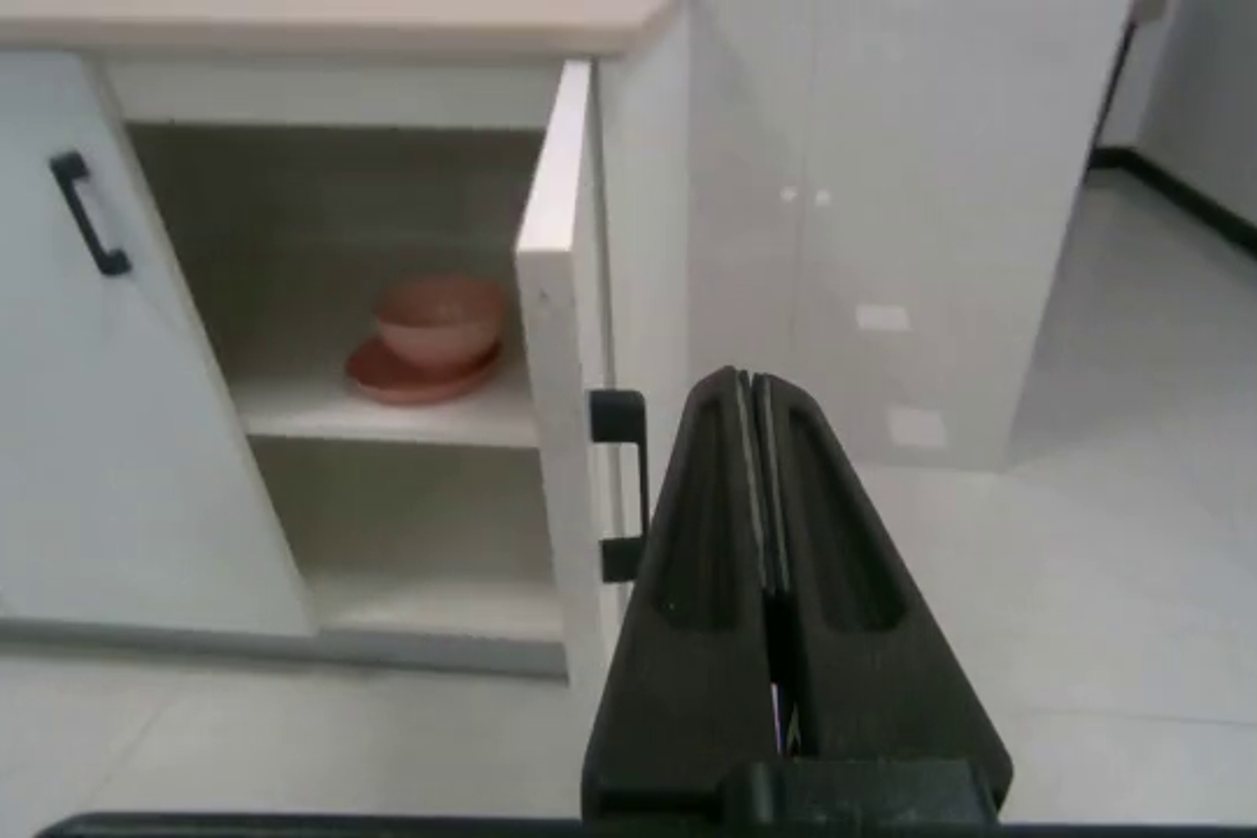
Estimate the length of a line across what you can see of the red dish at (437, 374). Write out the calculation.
Physical size ~ 15.7 cm
Opposite edges: (345, 369), (489, 377)
Size in the image = sqrt((489 - 345)**2 + (377 - 369)**2) = 144 px
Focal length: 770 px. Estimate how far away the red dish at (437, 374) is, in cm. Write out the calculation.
Depth = focal length * physical size / size in the image = 770 * 15.7 / 144 = 84.0 cm
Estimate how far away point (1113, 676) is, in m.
1.06
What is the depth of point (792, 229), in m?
1.24
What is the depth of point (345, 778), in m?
0.90
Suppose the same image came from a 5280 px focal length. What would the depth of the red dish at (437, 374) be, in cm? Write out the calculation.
Depth = focal length * physical size / size in the image = 5280 * 15.7 / 144 = 575.7 cm
